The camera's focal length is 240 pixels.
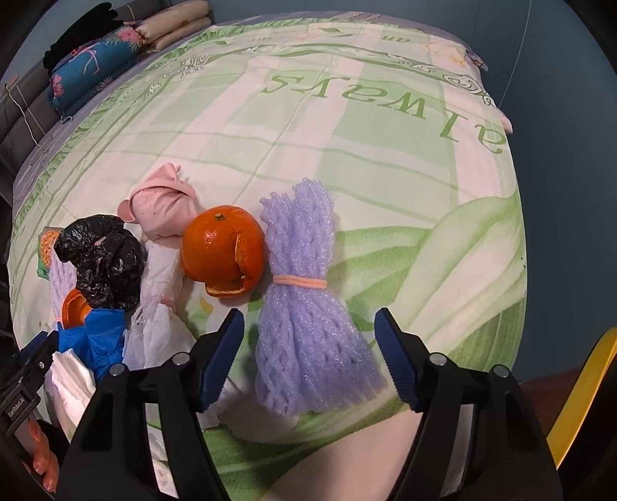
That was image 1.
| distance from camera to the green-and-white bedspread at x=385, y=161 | 18.7 cm |
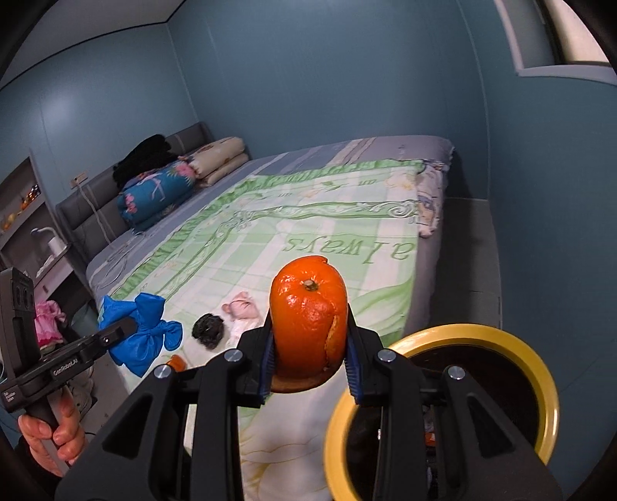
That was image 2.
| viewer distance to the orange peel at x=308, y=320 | 9.2 cm |
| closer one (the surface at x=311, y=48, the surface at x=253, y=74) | the surface at x=311, y=48 |
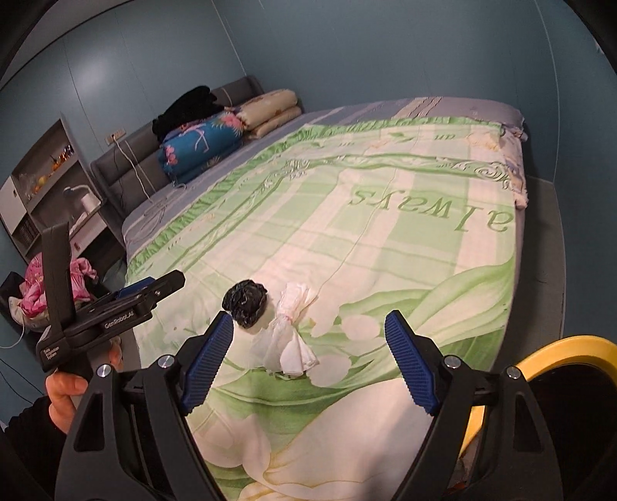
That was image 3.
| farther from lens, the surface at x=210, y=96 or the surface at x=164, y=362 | the surface at x=210, y=96 |
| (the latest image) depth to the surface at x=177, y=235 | 78.2 cm |
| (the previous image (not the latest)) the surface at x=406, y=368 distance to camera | 7.2 cm |
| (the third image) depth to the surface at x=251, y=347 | 31.1 cm |
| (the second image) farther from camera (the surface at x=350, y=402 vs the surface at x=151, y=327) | the surface at x=350, y=402 |
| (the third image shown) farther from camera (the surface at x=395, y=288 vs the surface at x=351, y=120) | the surface at x=351, y=120 |
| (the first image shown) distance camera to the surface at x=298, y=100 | 24.4 cm |
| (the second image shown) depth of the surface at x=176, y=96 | 193.5 cm |
